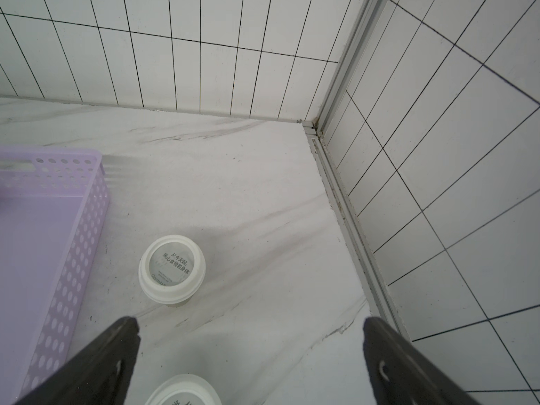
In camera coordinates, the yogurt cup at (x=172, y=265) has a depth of 0.269 m.
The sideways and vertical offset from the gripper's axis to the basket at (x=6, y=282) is 0.300 m to the left and 0.126 m down.
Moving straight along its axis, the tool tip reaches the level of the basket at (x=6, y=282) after 0.145 m.
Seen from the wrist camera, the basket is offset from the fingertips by 0.300 m to the left.
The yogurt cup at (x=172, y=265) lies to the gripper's left.
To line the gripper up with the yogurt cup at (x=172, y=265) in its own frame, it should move 0.091 m to the left and 0.098 m down.
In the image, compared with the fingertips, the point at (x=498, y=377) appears lower.
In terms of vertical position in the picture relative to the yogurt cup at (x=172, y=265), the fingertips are further down.
